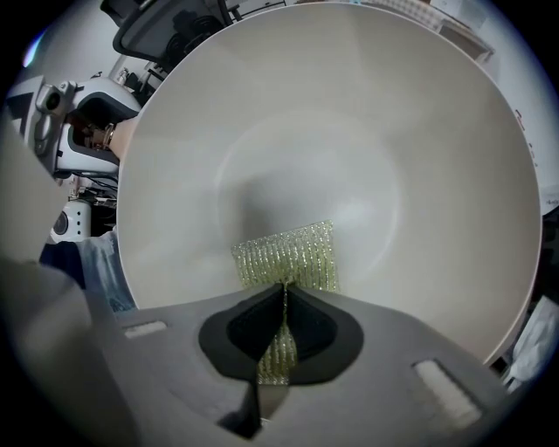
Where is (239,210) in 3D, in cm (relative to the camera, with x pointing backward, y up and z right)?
(-13.0, 0.9, -4.3)

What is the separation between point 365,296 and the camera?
0.105 meters

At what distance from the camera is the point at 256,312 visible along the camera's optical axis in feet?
0.219

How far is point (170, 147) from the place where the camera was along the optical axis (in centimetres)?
11.2

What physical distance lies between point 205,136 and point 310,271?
18.6cm

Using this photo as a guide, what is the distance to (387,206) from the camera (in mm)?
102

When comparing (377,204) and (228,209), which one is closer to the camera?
(377,204)

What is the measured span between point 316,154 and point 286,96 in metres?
0.074

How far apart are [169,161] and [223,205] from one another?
84 mm

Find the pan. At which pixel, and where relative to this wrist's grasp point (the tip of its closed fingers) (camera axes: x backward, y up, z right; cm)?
(349, 131), offset (0.7, 13.3, 6.8)

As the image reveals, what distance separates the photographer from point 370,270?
4.26 inches

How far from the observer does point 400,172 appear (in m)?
0.092

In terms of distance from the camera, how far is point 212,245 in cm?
13.9

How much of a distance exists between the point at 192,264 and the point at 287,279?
0.427 ft

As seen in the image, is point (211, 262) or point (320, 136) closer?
point (320, 136)

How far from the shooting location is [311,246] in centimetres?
12.2

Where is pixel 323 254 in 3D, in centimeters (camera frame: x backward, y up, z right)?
(-12.1, -3.3, 4.0)
